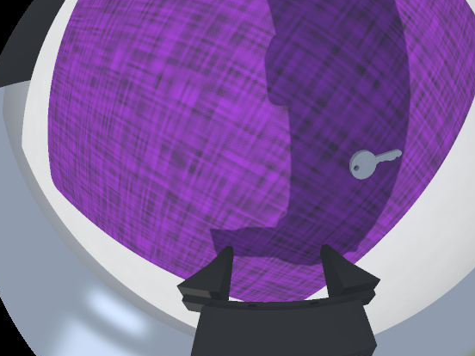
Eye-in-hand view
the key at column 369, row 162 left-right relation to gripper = right
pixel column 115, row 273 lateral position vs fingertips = left 25 cm
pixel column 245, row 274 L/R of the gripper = left
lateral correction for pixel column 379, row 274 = right 13 cm
